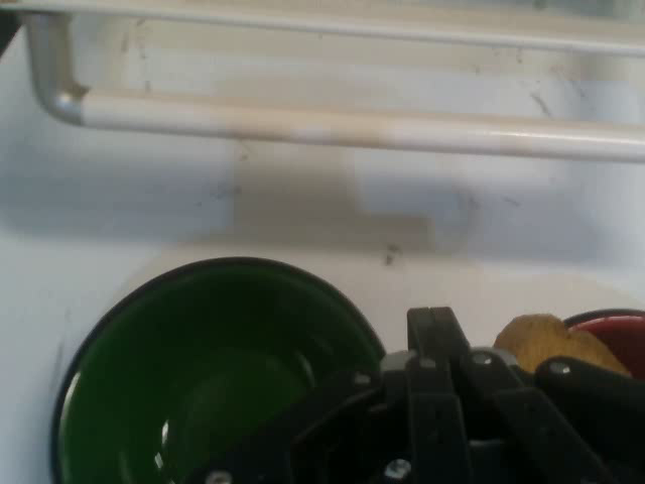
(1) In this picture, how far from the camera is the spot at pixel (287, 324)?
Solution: 31.9 centimeters or so.
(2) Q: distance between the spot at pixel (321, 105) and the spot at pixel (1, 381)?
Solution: 25.4 centimeters
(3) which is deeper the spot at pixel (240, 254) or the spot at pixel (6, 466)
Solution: I'd go with the spot at pixel (240, 254).
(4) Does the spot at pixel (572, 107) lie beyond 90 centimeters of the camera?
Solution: no
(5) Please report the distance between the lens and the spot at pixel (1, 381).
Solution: 32.5 centimeters from the camera.
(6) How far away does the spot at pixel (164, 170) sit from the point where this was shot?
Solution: It's 38.5 centimeters away.
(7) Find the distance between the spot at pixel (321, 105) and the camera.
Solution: The camera is 41.6 centimeters from the spot at pixel (321, 105).
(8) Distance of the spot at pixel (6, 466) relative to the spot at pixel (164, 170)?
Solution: Straight line: 18.5 centimeters.
